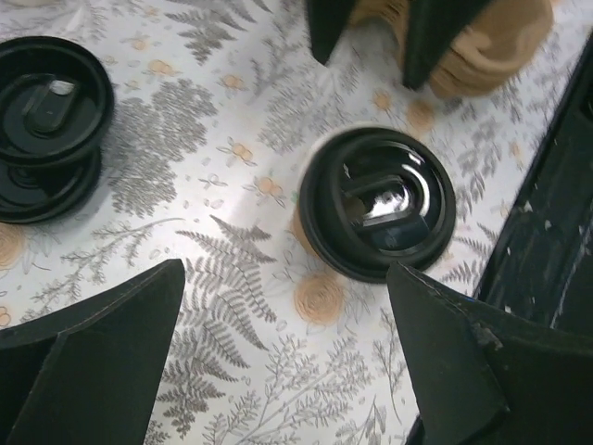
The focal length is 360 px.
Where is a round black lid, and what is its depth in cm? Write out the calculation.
Location: (377, 198)
Edge pixels: (302, 227), (449, 179)
Span in the image = √((449 − 302)² + (227 − 179)²) = 155 px
Actual span ≈ 8.8 cm
Distance = focal length × actual span / span in the image = 360 × 8.8 / 155 = 20.4 cm
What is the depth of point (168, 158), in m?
0.283
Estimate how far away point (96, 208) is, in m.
0.268
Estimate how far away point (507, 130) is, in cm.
34.2
